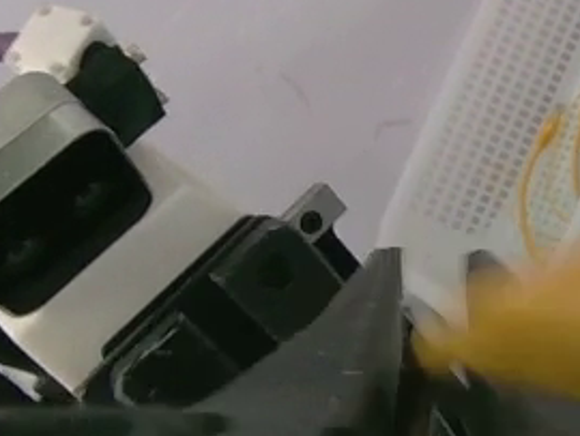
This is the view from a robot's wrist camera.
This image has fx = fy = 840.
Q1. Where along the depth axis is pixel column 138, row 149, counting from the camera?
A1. 20.8 centimetres.

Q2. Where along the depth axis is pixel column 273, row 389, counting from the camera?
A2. 8.6 centimetres.

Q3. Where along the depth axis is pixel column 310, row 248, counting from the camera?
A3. 20.4 centimetres.

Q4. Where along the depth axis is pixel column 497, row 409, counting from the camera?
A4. 7.8 centimetres.

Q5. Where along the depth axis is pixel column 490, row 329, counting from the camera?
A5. 10.1 centimetres.

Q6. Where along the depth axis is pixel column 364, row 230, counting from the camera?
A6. 81.8 centimetres.

